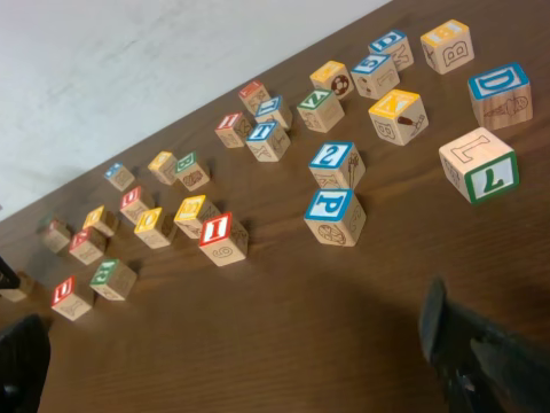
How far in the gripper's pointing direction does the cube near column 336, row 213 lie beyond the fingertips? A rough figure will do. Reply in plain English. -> Looks like 16cm.
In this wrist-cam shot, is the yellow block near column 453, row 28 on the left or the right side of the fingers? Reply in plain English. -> It's right for the yellow block near column 453, row 28.
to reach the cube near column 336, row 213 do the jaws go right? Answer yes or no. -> yes
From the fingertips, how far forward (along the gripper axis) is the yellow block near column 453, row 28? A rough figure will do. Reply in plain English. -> Roughly 29cm ahead of the tips.
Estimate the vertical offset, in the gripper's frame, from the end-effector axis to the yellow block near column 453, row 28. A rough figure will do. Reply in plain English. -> You need 8cm up.
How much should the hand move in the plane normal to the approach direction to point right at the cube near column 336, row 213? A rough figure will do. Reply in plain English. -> Move 7cm right and 4cm down.
